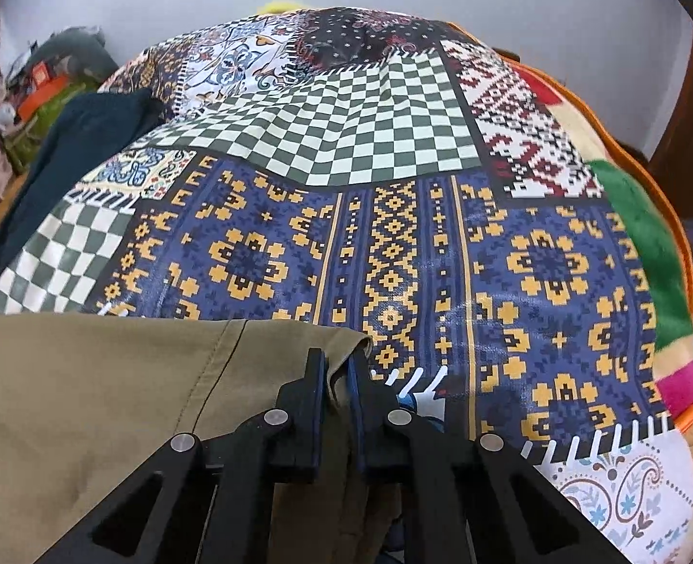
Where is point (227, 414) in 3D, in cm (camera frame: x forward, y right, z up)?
(8.2, -3.7, -4.2)

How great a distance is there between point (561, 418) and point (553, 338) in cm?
3.4

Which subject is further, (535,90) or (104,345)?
(535,90)

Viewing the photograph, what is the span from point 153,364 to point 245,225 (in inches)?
3.80

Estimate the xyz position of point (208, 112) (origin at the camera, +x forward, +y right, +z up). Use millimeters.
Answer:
(268, -150, 189)

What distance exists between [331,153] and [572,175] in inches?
6.80

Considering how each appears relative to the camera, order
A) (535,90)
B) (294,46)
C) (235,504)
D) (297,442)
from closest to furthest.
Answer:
(235,504) → (297,442) → (535,90) → (294,46)

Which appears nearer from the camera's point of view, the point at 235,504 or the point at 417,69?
the point at 235,504

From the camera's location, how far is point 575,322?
3.94 inches

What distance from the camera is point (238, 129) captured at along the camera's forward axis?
0.20 m

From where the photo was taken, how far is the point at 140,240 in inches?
5.12

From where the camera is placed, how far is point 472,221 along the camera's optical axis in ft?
0.47

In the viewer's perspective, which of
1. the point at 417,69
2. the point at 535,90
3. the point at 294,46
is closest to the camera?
the point at 535,90

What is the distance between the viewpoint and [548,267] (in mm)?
117

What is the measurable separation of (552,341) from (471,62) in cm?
28.2

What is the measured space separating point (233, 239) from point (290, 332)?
0.244 feet

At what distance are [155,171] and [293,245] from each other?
106 millimetres

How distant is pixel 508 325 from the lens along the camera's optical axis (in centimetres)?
10.9

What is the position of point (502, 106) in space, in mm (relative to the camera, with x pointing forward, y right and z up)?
(190, 129, 143)

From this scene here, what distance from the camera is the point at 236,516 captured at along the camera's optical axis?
0.132 feet

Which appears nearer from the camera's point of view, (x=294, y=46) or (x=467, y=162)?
(x=467, y=162)

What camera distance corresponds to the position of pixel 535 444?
0.08 m

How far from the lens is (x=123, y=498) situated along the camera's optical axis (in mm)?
37
